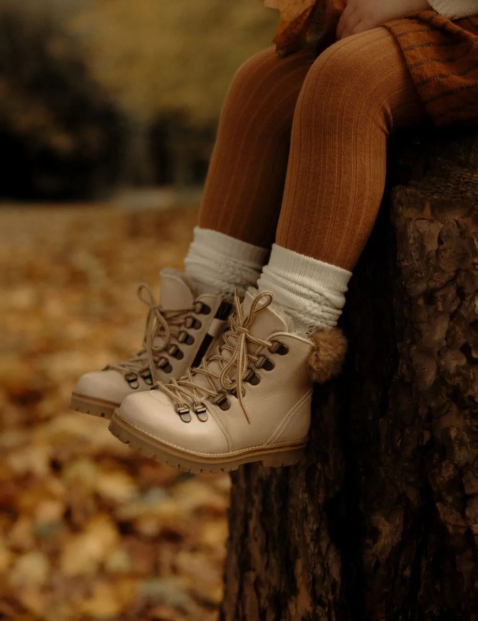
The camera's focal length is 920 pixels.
The distance between the lens and the rubber outsole at pixel x=202, y=462 is 775 millimetres.
Taking its longest dimension, the rubber outsole at pixel x=202, y=462 measures about 158 millimetres.
Measured point to point, the boot toe cap at pixel x=171, y=424 and the beige shoelace at pixel x=224, y=363 are 79 millimetres apart.
The range from the camera to the boot toe cap at pixel x=171, y=424 is 770 millimetres.
The physical length of the boot toe cap at pixel x=171, y=424 comes to roughly 96 millimetres.
